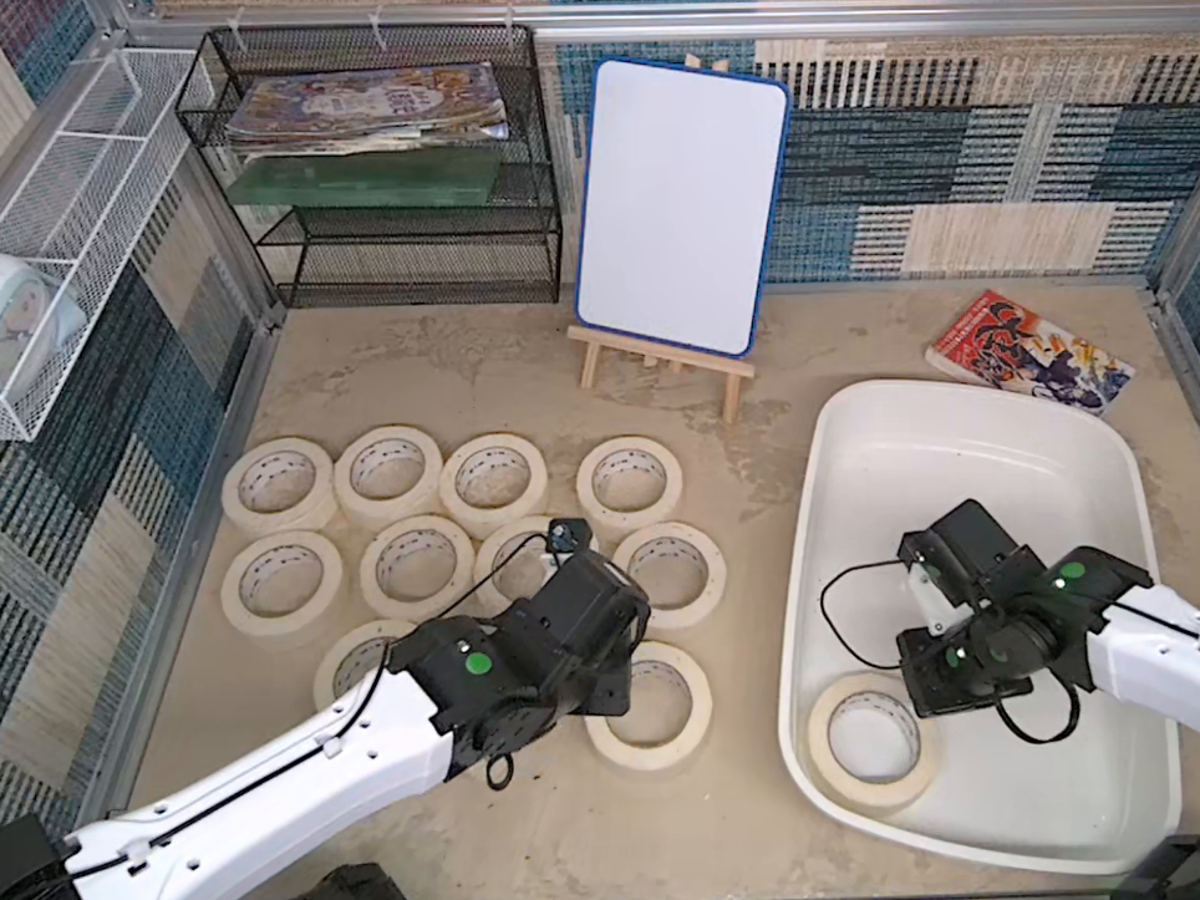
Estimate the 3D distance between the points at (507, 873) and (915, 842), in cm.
34.4
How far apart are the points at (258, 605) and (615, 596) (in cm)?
51.9
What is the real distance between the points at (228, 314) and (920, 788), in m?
0.97
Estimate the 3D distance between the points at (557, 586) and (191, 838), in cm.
24.2
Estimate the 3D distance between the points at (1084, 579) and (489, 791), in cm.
41.5
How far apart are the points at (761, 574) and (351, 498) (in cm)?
43.8
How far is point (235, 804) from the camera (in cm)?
46.3
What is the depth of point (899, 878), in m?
0.80
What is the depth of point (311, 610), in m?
0.93
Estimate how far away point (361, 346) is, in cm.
118.6
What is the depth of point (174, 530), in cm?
105.3
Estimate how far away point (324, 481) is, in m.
1.02
